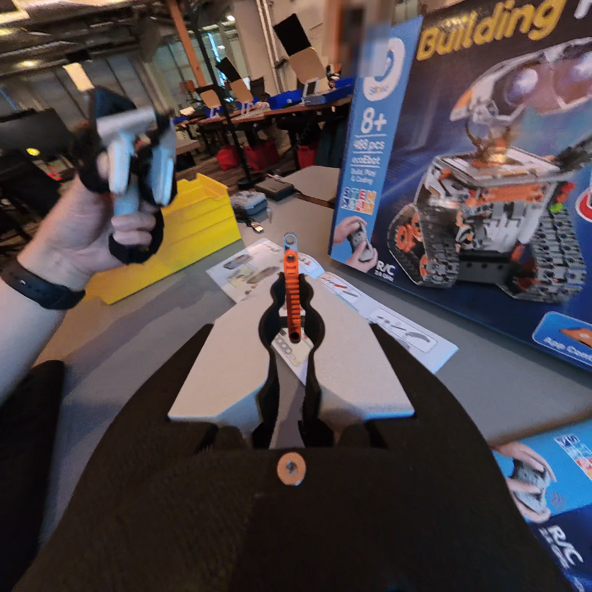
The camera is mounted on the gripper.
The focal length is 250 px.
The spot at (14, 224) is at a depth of 2038 millimeters.
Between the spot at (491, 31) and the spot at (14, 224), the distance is 3102 millimeters.
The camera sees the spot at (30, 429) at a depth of 249 millimeters.
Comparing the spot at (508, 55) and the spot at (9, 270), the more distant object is the spot at (9, 270).
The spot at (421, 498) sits 46 millimeters from the camera.
